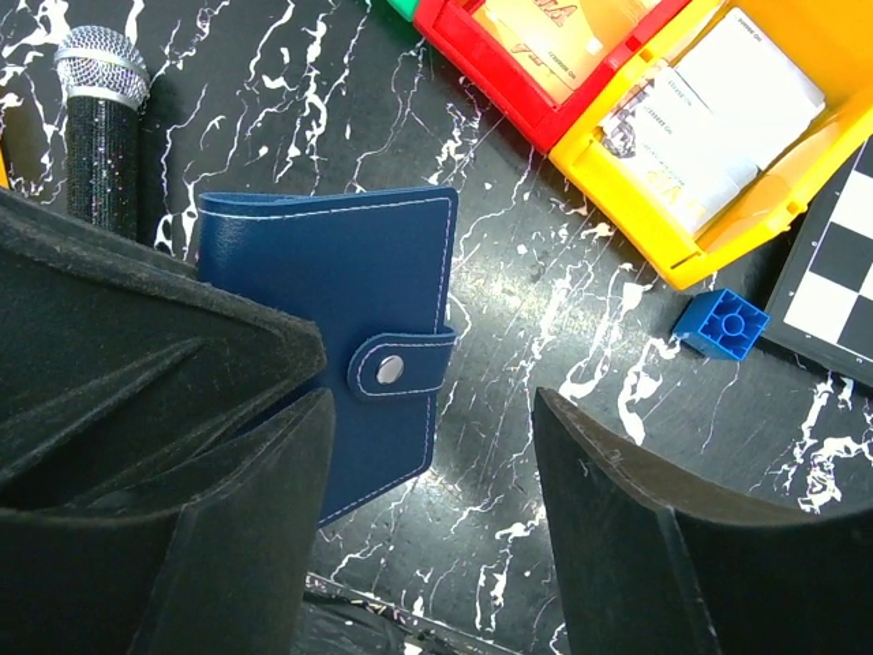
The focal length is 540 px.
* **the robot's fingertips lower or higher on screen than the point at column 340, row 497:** higher
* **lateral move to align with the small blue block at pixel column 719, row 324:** right 17.2 cm
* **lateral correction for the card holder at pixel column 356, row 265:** left 2.0 cm
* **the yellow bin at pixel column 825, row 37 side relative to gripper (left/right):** right
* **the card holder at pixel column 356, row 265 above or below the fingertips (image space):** above
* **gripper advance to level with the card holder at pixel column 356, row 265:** 2.3 cm
